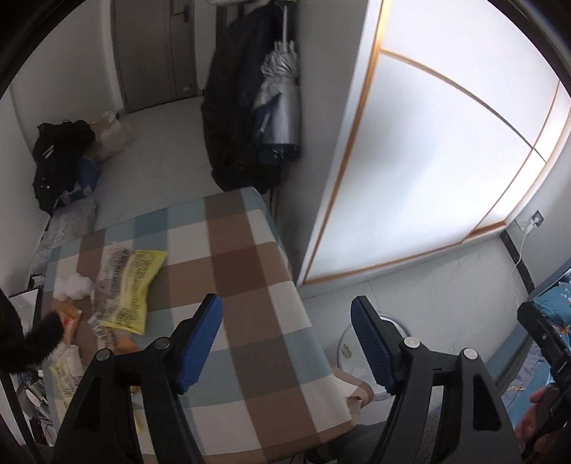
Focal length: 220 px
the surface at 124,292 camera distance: 23.1 centimetres.
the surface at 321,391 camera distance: 19.5 centimetres.
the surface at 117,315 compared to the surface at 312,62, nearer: The surface at 117,315.
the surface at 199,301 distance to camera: 25.1 centimetres.
